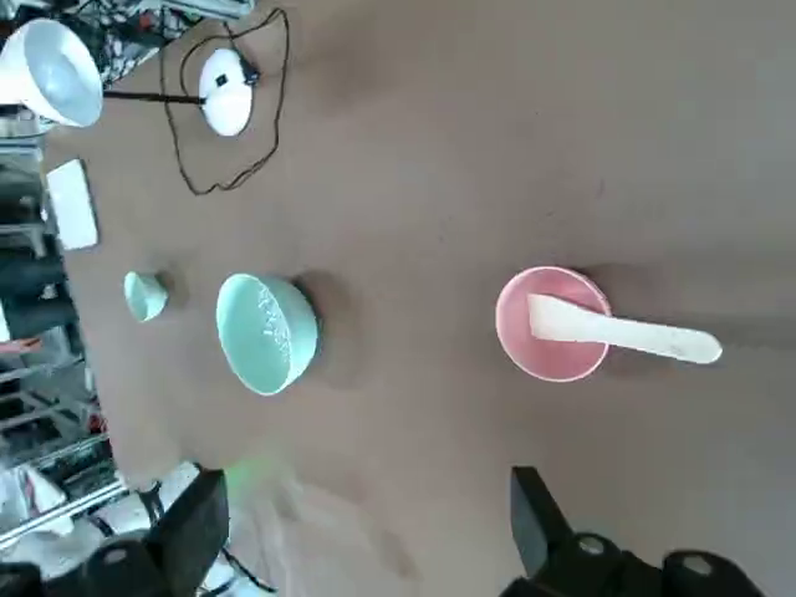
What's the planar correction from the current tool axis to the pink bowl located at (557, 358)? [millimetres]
Right 176 millimetres, down 49 millimetres
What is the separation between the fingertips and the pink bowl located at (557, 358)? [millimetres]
Roughly 400 millimetres
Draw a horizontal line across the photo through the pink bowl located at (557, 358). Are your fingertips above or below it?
Below
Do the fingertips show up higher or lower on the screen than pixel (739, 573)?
Higher
